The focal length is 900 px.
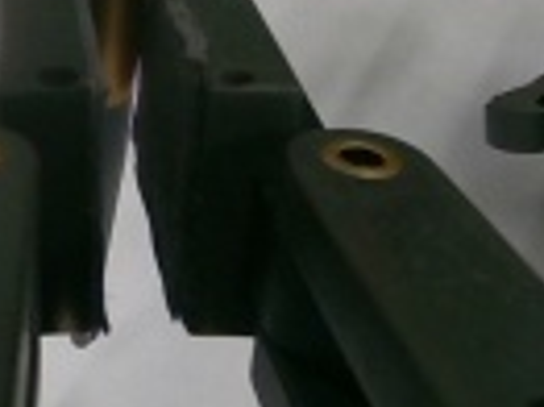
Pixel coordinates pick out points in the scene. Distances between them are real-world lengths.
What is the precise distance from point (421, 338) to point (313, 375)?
0.081 ft

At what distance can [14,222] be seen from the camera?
0.070m

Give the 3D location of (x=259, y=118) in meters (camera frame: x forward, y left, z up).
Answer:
(0.088, 0.001, 0.008)

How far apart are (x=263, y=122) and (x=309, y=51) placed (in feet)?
0.844

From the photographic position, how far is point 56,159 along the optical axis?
0.085m

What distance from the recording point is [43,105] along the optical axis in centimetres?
8.3

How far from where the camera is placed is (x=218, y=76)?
8.8cm

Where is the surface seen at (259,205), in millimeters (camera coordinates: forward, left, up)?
(90, 2, 0)

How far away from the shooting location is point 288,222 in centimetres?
8.2

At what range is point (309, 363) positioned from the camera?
8.8 centimetres

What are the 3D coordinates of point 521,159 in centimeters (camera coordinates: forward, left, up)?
(36.4, -8.9, 1.7)

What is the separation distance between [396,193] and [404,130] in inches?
10.48

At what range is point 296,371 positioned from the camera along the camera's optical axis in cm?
8.9

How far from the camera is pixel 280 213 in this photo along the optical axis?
83 millimetres

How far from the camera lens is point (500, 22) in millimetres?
407
